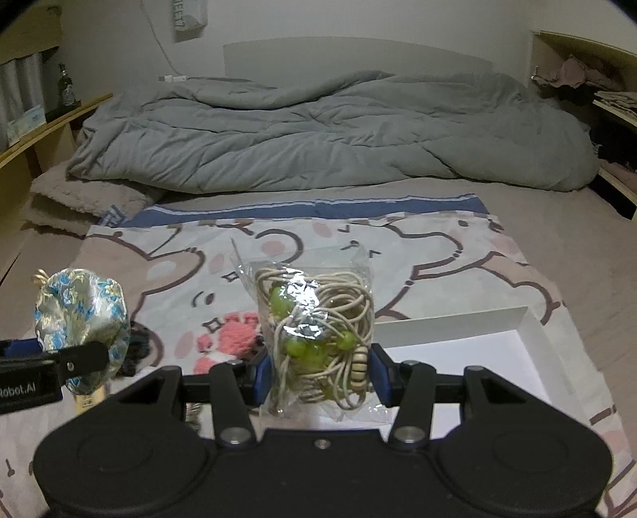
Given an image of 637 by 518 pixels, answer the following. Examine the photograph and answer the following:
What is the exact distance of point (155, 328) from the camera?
0.407 metres

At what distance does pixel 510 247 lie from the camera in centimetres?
51.4

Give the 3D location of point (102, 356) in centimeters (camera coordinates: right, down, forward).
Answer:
(-12.7, 4.5, 12.9)

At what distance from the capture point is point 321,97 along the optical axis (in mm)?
914

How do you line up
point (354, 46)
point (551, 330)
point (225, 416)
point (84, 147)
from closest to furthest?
1. point (225, 416)
2. point (551, 330)
3. point (84, 147)
4. point (354, 46)

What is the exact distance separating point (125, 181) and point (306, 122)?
56.1cm

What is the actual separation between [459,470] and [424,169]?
82.0cm

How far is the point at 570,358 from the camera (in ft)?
1.043

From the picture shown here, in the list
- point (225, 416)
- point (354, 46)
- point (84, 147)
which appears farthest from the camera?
point (354, 46)

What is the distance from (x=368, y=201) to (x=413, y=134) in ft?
0.876

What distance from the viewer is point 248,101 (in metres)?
0.846

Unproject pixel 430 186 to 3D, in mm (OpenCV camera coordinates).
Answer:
(280, -241, 728)

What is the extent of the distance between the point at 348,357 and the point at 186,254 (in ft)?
1.598

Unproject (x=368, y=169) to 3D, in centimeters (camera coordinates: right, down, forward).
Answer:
(11.2, -27.9, 73.4)

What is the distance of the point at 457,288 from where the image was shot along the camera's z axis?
0.452 meters

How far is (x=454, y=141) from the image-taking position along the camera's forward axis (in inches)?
28.82

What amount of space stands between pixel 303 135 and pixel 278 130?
82 mm

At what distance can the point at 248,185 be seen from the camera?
0.717 metres

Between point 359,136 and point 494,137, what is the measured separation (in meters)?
0.469

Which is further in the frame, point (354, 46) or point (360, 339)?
point (354, 46)

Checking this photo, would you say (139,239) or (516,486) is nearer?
(516,486)

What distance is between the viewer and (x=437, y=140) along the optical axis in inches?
28.76

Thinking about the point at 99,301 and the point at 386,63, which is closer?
the point at 99,301
